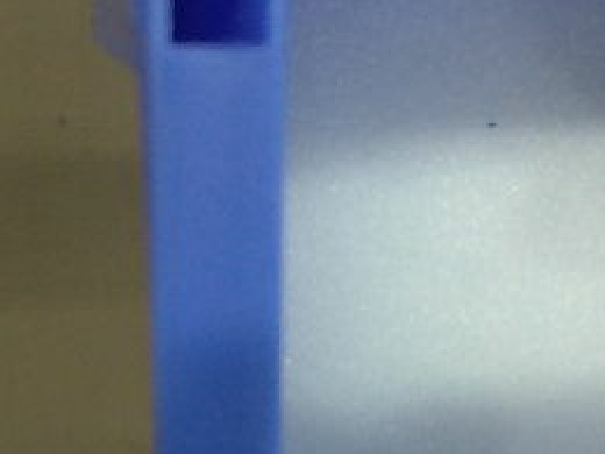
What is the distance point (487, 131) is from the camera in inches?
10.03

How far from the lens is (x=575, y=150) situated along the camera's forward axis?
0.853 ft

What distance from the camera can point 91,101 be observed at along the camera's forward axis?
1.181 feet

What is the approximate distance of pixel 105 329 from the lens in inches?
14.99

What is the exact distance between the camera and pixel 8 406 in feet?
1.245

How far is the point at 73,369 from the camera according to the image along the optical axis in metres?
0.382

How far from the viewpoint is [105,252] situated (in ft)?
1.227

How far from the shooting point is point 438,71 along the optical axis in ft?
0.821

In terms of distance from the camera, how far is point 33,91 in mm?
355
